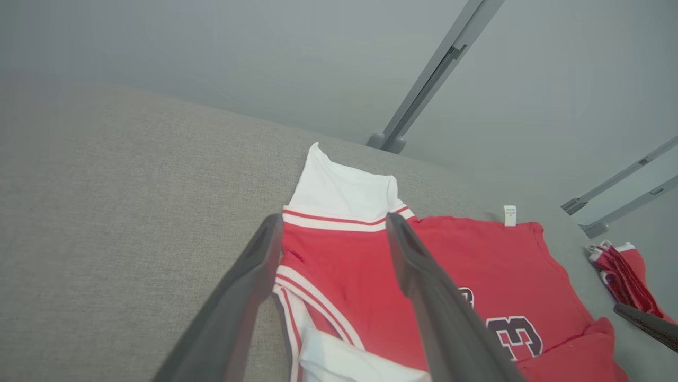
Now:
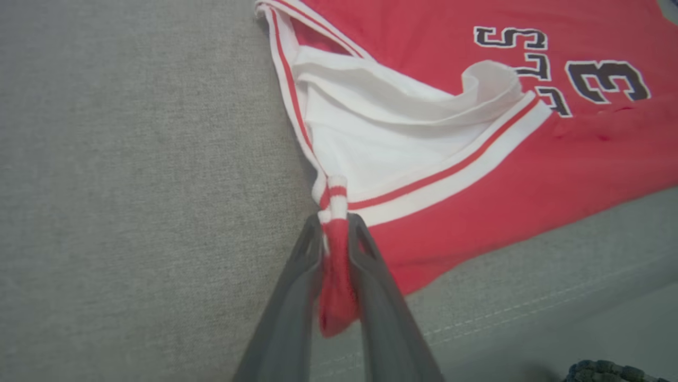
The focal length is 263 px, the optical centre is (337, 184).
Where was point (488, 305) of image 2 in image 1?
out of view
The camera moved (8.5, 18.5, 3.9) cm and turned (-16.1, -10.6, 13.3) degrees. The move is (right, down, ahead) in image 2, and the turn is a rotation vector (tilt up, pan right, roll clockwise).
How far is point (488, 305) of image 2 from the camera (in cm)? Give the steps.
Match in image 1: out of view, so can't triangulate
Depth ≈ 13.4 cm
